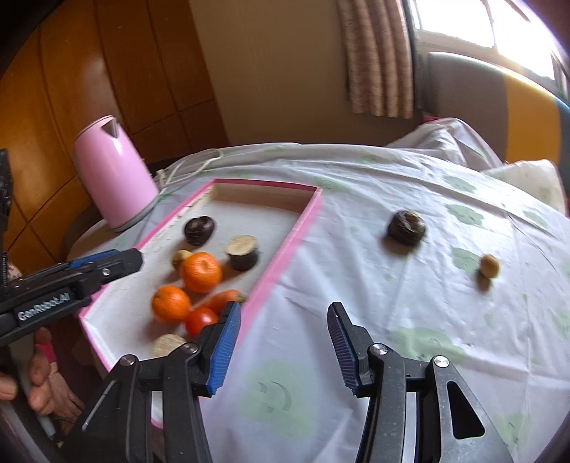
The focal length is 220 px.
**What depth does the camera see the spot at pixel <457, 180> at?**
Looking through the camera, the spot at pixel <457, 180> is about 0.284 m away.

**I'd like the distance from the camera to the spot at pixel <351, 358>.**
The camera is separated from the spot at pixel <351, 358> by 0.074 m.

**What's the distance to the spot at pixel <451, 336> from the camera position?**
The distance between the camera and the spot at pixel <451, 336> comes out to 0.133 m.

